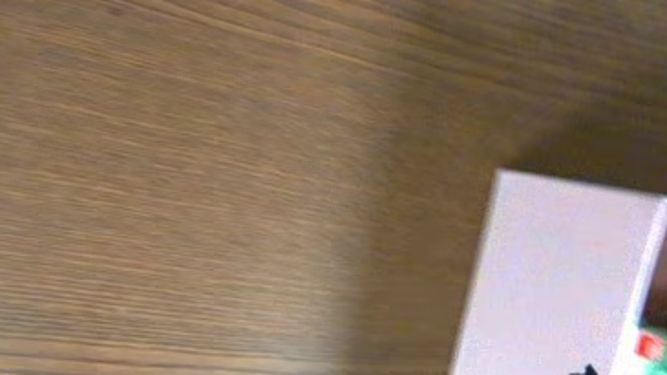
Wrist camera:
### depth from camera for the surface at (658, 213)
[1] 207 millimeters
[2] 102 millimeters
1

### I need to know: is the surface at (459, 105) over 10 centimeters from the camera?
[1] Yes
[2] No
1

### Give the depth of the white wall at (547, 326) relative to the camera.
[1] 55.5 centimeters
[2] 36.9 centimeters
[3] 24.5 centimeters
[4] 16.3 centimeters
3

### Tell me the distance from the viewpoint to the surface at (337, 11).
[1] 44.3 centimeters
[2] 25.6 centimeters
2

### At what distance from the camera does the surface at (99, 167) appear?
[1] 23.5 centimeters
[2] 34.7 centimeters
1

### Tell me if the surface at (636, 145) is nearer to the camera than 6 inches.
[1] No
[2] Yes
1

